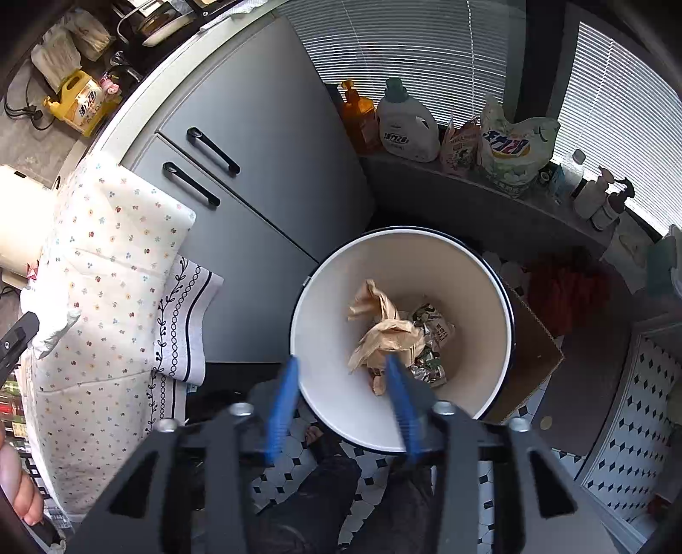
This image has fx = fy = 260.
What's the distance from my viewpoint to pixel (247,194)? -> ~43.4 cm.
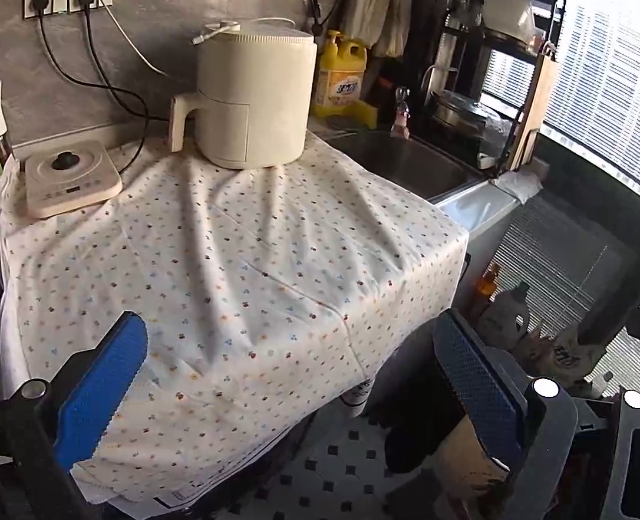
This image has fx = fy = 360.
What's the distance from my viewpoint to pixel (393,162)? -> ~98.3 cm.
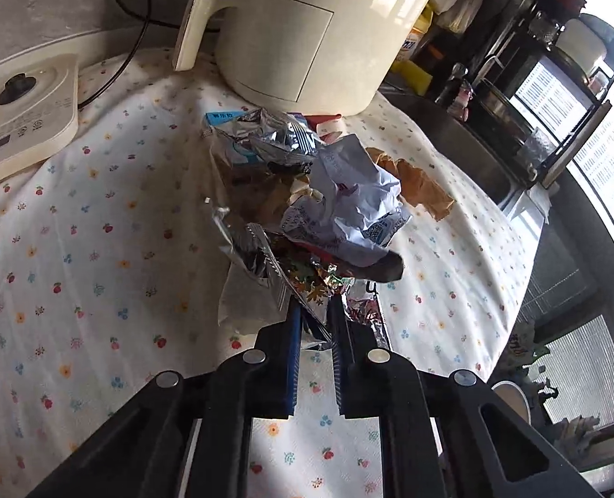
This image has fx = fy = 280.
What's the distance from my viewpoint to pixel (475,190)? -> ~36.3 cm.
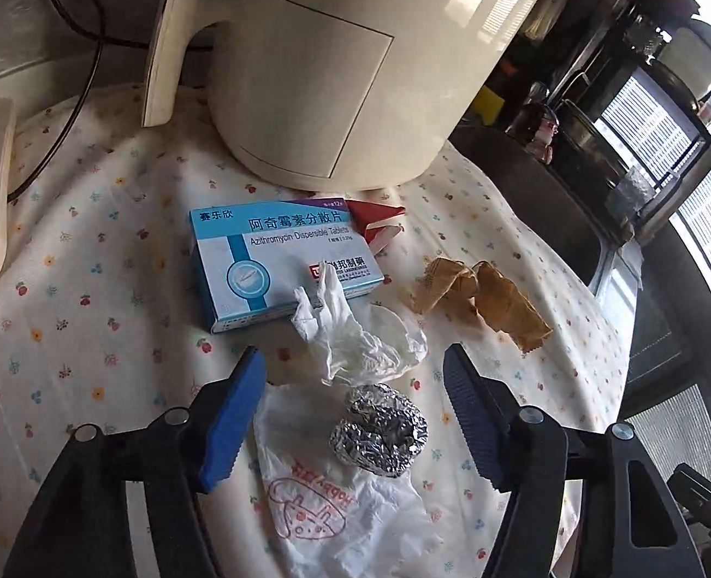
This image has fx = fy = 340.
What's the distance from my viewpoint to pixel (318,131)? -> ~19.2 cm.
